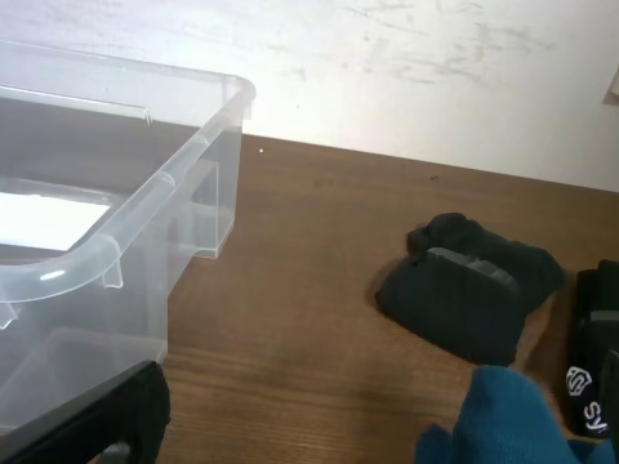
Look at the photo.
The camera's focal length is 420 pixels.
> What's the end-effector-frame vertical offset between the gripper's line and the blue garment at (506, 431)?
Jog 6.2 cm down.
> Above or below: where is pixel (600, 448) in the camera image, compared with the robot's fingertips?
In the camera image, pixel (600, 448) is below the robot's fingertips.
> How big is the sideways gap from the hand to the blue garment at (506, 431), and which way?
Something like 5.2 cm to the right.
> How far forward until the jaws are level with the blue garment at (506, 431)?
Close to 3.9 cm.
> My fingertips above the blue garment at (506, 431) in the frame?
Yes.
